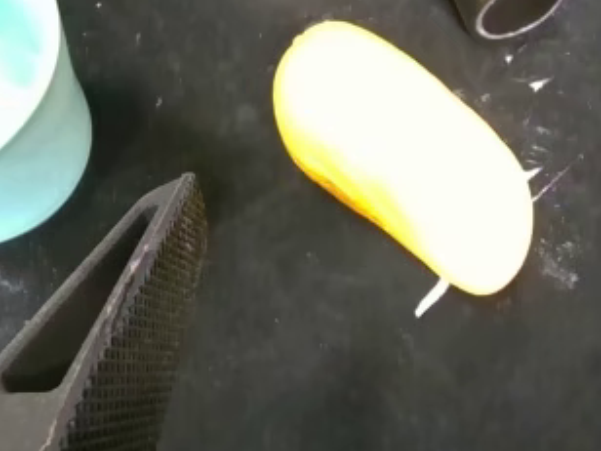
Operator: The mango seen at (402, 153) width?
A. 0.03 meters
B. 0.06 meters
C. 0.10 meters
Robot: B
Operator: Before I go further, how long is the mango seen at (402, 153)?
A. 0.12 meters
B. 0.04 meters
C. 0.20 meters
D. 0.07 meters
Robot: A
